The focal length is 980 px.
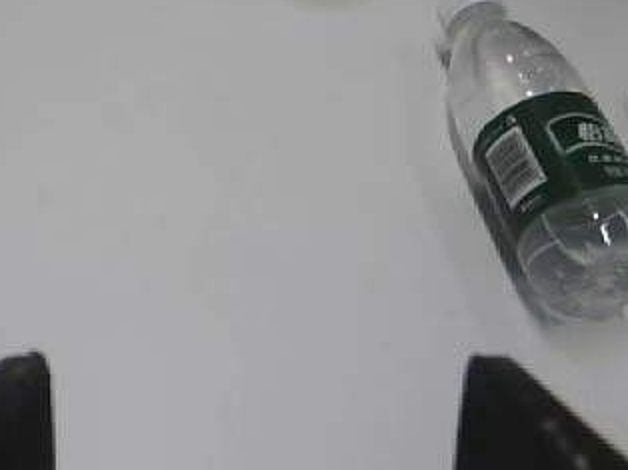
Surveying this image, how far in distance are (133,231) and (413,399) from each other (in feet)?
0.461

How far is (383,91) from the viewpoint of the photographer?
0.503m

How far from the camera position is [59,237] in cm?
42.8

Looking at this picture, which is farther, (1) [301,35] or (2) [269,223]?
(1) [301,35]

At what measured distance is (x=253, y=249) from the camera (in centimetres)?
43.5

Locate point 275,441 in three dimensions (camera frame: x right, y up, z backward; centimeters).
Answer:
(-1.5, -7.8, -38.1)

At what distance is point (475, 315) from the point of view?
16.75 inches

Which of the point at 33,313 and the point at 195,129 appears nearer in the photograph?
the point at 33,313

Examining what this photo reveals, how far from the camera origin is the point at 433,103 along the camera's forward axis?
0.501 m

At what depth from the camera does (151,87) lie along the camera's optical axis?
0.489 meters

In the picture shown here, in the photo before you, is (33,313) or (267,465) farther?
(33,313)

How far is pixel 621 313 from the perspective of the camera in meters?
0.434

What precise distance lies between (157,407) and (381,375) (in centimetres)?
9.0

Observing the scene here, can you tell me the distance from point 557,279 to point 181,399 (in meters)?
0.158

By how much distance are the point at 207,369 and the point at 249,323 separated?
1.09 inches

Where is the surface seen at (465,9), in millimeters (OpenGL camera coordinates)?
(74, 112, -488)

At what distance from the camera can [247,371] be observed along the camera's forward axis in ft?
1.304
